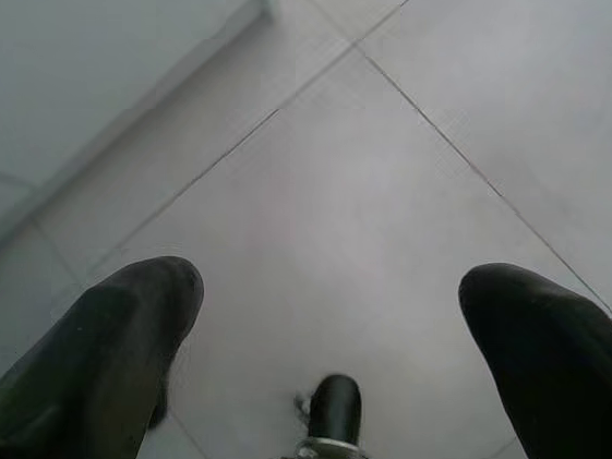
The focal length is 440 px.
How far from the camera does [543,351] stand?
0.07 meters

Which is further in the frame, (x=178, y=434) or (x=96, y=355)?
(x=178, y=434)

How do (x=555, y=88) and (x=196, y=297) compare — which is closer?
(x=196, y=297)

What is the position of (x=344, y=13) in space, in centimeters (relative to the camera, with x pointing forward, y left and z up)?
(66.4, -5.7, 32.6)

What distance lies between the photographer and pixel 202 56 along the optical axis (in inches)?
26.13

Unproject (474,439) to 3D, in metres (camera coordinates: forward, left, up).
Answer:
(0.609, -0.229, -0.287)

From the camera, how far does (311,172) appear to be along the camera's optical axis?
2.124 feet

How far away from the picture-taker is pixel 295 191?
0.65 meters

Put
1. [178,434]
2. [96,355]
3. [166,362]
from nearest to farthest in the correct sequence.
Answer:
[96,355]
[166,362]
[178,434]

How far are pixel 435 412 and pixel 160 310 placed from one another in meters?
0.62

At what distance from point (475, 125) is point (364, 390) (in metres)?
0.41

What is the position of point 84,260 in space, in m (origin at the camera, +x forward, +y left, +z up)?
(0.661, 0.336, -0.046)

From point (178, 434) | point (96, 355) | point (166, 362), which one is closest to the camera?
point (96, 355)

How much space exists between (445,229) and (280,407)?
0.34m

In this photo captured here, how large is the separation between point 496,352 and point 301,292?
21.60 inches

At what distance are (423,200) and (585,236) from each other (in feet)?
0.76

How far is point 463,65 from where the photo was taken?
0.65 metres

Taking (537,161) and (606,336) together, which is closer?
(606,336)

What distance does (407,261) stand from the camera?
24.83 inches

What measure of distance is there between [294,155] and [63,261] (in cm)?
38.6

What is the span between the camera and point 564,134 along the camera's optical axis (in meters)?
0.64

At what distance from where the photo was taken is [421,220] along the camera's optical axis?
2.080 feet

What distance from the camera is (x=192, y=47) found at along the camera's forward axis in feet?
2.18
